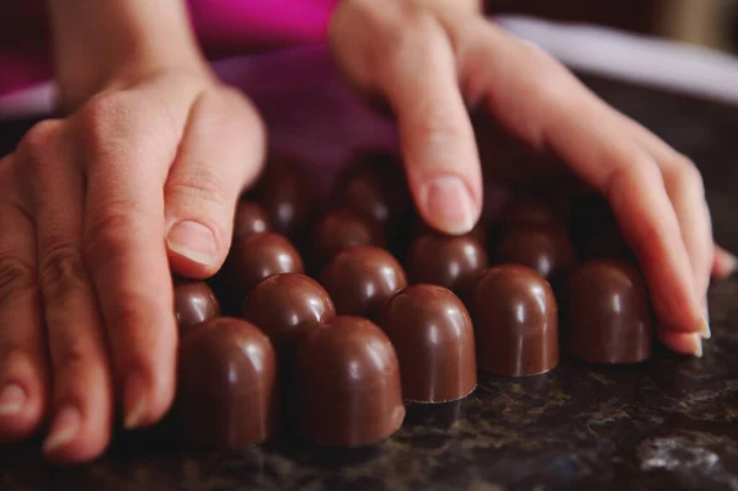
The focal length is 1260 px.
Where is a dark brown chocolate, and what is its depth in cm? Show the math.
Pixel: (348, 384)
Opposite edges: (343, 316), (353, 446)
Span in the image = sqrt((353 - 343)^2 + (446 - 316)^2) = 130 px
Actual span: about 2.9 cm
Depth = focal length * actual span / span in the image = 1260 * 2.9 / 130 = 28.1 cm
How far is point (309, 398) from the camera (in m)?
0.283
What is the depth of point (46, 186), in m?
0.319
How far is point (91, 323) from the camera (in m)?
0.282
